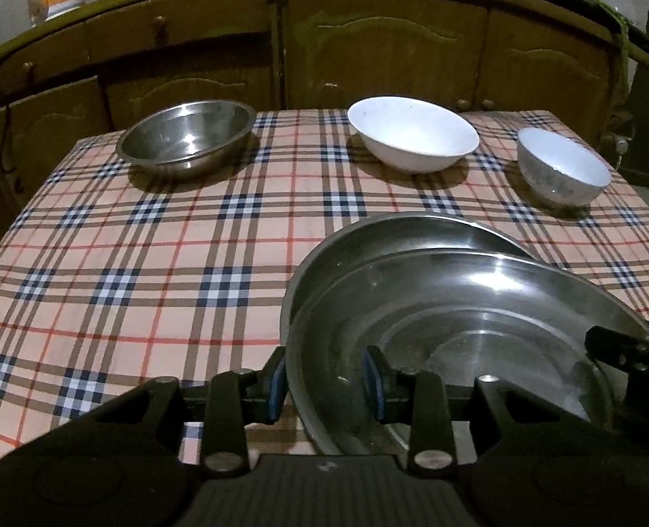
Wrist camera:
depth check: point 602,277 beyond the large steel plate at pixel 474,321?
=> Yes.
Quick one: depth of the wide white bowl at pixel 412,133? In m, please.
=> 0.429 m.
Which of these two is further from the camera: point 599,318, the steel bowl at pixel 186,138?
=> The steel bowl at pixel 186,138.
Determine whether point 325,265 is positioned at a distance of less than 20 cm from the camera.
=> No.
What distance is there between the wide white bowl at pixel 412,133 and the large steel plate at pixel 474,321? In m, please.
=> 0.303 m.
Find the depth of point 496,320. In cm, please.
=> 20.8 cm.
